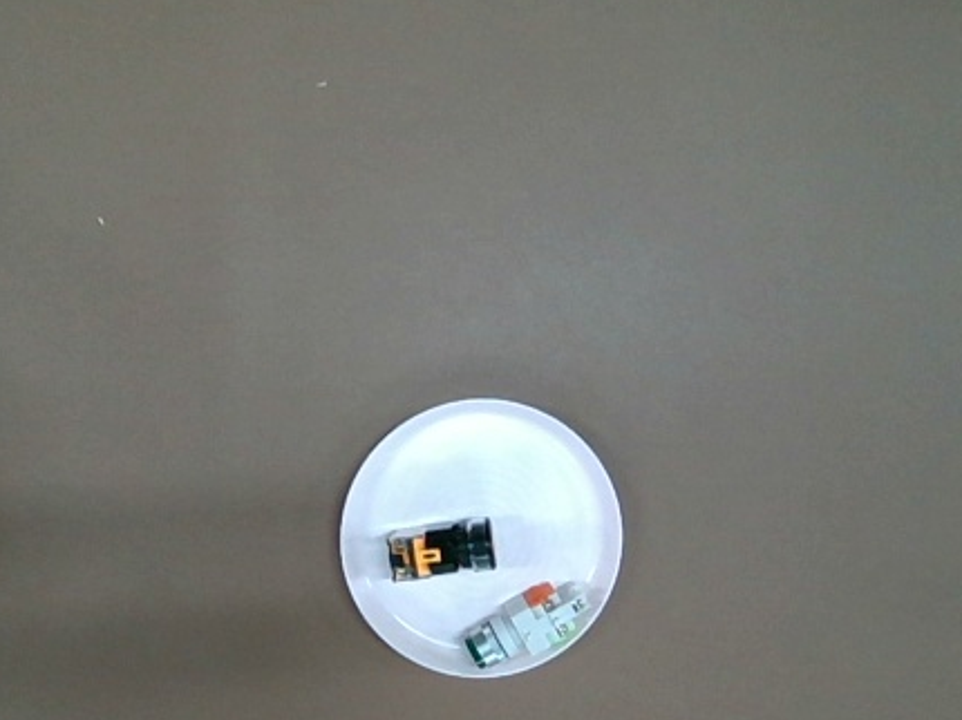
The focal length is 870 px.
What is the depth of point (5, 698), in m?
0.588
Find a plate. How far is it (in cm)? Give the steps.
Location: (497, 459)
Edge pixels: (341, 537), (620, 537)
Span in the image = 620 - 341 = 279 px
Actual span ≈ 18.5 cm
Distance = focal length * actual span / span in the image = 870 * 18.5 / 279 = 57.7 cm
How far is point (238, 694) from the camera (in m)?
0.590
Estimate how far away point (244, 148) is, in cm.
55.8
